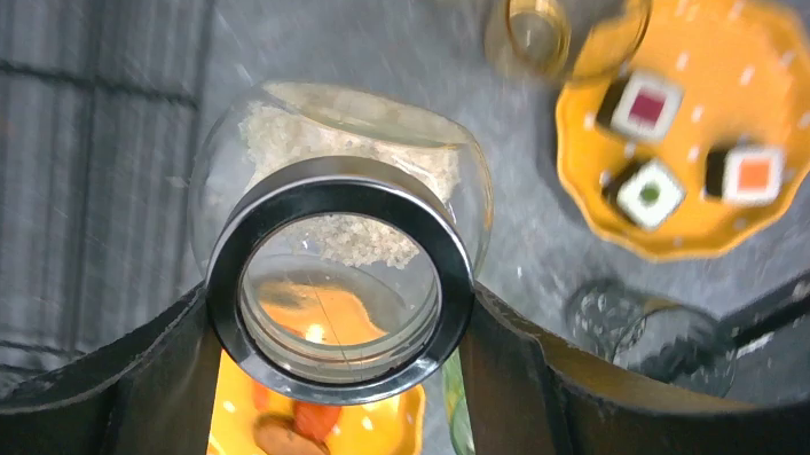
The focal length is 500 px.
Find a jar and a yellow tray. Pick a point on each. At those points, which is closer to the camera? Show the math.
Jar: pixel (333, 320), depth ≈ 13.0 cm
Yellow tray: pixel (725, 44), depth ≈ 35.9 cm
Depths: 13.0 < 35.9
Answer: jar
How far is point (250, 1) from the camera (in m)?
0.364
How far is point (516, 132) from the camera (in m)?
0.380
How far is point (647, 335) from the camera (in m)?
0.404
